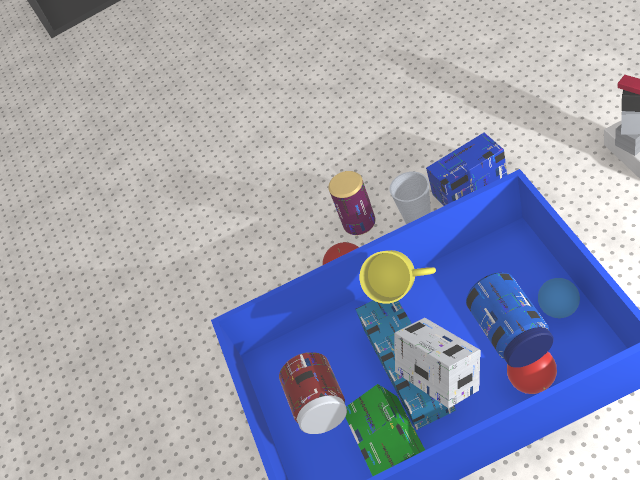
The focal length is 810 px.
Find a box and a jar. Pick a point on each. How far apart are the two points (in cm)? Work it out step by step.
Box: at (382, 429), depth: about 123.4 cm
Jar: at (313, 393), depth: about 123.7 cm
Offset across the image: about 11.8 cm
Depth offset = 123.7 - 123.4 = 0.3 cm
Straight-line distance = sqrt(offset across the image^2 + depth offset^2) = sqrt(11.8^2 + 0.3^2) = 11.8 cm
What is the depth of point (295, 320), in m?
1.469
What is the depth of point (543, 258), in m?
1.438
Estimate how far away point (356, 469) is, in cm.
128.9
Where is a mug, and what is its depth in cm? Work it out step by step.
Location: (389, 276)
Edges: (378, 252), (407, 290)
Apparent span = sqrt((407 - 378)^2 + (290 - 252)^2) = 48 px
True span: about 8.1 cm
Depth = focal length * true span / apparent span = 810 * 8.1 / 48 = 136.7 cm
